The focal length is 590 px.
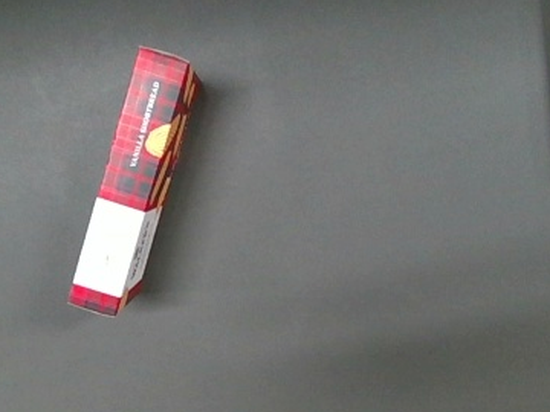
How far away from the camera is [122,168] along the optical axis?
45.3 cm

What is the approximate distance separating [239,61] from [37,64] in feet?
0.587

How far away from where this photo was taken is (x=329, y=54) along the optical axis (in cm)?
53.8

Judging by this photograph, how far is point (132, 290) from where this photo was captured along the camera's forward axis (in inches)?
19.49

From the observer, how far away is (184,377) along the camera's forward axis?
0.545m

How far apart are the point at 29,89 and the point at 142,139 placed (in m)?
0.150

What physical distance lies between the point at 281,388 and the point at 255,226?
0.513 ft

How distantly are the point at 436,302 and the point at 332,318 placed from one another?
0.097m

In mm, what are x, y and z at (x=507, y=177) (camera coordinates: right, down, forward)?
(207, -24, 552)

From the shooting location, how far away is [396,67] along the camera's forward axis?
1.778ft

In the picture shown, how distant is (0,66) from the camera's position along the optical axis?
0.524 meters

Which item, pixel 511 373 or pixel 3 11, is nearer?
pixel 3 11

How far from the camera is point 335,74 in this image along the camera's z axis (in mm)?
539

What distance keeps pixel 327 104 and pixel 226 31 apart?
0.109m

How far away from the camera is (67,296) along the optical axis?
537 mm

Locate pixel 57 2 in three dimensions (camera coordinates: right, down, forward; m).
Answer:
(-0.191, -0.177, 0.524)

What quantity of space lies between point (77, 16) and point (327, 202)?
0.902 ft

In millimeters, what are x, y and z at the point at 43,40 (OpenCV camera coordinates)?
(-205, -146, 526)

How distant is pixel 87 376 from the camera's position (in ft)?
1.771

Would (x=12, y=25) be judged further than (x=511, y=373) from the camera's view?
No
